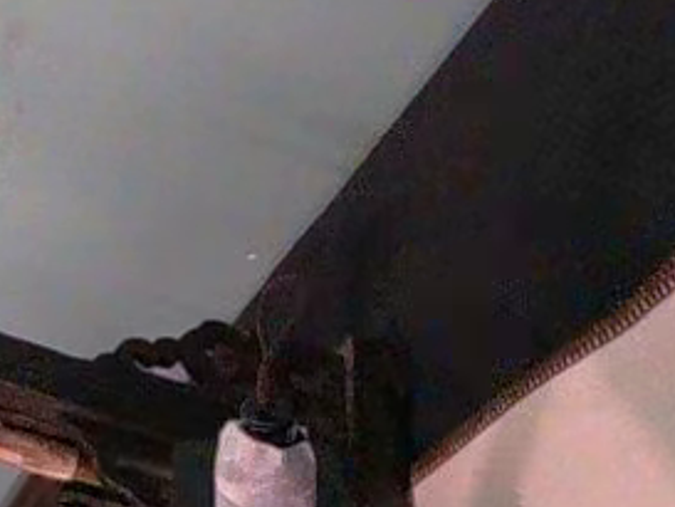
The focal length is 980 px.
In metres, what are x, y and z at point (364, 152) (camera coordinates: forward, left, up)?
(0.423, -0.011, 0.044)

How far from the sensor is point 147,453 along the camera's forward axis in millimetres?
264

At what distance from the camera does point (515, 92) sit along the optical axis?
1.052ft

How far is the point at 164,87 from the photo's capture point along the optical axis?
0.391 metres

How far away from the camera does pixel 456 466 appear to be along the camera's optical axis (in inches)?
11.24

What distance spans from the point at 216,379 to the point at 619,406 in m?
0.113

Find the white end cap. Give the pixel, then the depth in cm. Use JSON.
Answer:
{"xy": [263, 495], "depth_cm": 13.8}

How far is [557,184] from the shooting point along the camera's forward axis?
28.5cm

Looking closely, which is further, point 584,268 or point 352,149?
point 352,149

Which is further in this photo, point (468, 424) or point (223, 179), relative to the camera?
point (223, 179)

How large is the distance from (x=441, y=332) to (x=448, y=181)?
0.055m

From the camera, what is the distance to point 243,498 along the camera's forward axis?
0.138 metres

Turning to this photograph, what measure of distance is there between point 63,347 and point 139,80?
0.673 ft

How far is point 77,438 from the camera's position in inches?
10.22

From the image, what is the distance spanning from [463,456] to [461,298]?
0.053m

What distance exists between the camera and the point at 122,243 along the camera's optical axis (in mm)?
467

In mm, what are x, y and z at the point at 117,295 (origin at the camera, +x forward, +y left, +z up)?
(499, 114, -22)

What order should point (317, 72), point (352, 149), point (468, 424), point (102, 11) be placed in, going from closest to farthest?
point (468, 424) < point (102, 11) < point (317, 72) < point (352, 149)
